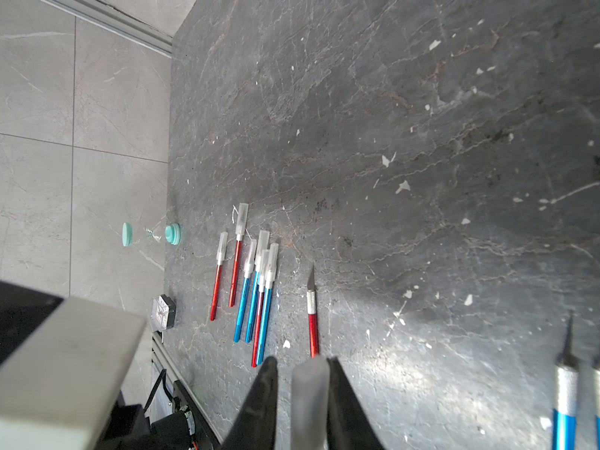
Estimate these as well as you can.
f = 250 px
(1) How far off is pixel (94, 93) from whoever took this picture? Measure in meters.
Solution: 0.583 m
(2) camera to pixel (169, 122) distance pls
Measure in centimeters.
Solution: 61.3 cm
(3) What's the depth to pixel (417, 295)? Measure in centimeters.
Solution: 17.7 cm
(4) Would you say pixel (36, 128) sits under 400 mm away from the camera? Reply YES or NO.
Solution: NO
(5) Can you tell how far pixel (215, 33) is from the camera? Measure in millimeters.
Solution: 428 mm
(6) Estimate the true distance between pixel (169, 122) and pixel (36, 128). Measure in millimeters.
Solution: 247 mm
